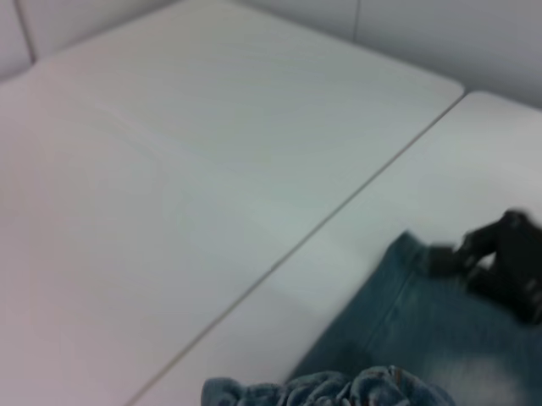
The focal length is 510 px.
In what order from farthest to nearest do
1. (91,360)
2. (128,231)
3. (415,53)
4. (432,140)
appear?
(415,53) > (432,140) > (128,231) > (91,360)

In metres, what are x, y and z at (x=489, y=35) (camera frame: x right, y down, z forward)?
(0.345, -0.262, 0.804)

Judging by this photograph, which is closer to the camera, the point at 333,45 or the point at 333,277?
the point at 333,277

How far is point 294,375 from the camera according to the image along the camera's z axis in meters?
0.45

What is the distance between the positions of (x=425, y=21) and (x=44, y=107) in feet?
2.02

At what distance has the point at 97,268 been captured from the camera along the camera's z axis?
542 millimetres

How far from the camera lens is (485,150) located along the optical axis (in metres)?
0.69

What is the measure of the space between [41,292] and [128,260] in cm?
8.8

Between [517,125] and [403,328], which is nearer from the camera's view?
[403,328]

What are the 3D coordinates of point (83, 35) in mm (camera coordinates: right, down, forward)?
(-317, -297, 909)

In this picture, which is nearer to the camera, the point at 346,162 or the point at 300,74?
the point at 346,162

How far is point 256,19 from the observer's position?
3.288ft

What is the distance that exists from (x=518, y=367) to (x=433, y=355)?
0.237 ft

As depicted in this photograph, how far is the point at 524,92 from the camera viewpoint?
818mm

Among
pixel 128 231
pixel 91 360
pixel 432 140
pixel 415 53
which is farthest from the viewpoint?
pixel 415 53

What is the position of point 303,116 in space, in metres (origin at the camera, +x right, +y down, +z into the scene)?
(0.056, -0.131, 0.755)

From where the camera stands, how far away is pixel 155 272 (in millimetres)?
538

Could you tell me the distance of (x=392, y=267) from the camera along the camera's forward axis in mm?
540

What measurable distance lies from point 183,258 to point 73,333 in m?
0.13

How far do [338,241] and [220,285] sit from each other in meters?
0.14

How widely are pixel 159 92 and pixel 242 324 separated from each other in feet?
1.47

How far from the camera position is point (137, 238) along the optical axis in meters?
0.57

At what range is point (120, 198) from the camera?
2.042ft
